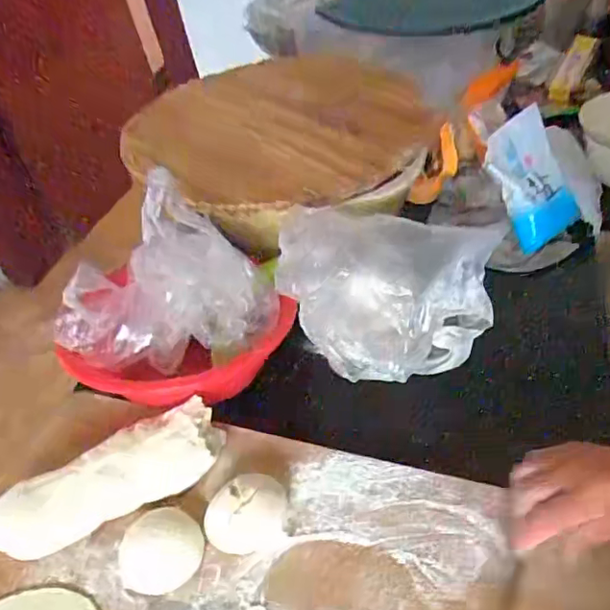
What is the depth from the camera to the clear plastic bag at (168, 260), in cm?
50.5
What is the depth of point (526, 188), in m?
0.709
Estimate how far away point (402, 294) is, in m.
0.473
